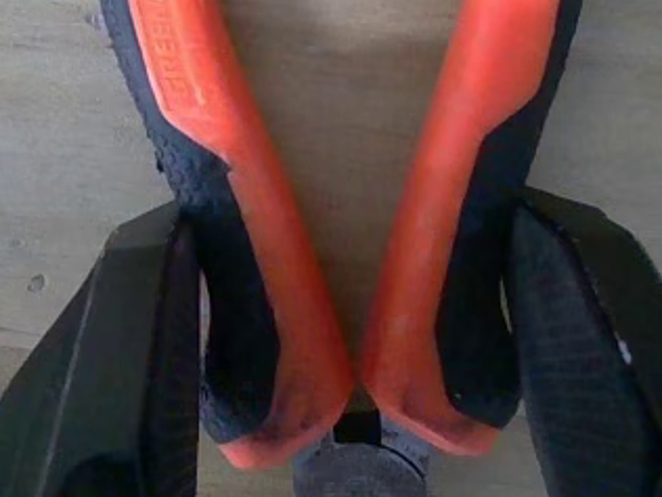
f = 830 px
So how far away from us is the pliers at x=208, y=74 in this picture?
~0.088m
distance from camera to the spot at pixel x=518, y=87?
~0.090m
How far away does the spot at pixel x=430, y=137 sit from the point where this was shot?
~0.094m
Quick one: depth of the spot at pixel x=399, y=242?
~0.095m
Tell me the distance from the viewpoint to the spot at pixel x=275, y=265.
~0.087m
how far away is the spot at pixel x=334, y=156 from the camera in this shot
~0.104m
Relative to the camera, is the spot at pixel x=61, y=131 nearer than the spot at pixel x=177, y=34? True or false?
false
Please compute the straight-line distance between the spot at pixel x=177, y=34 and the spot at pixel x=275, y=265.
~0.027m
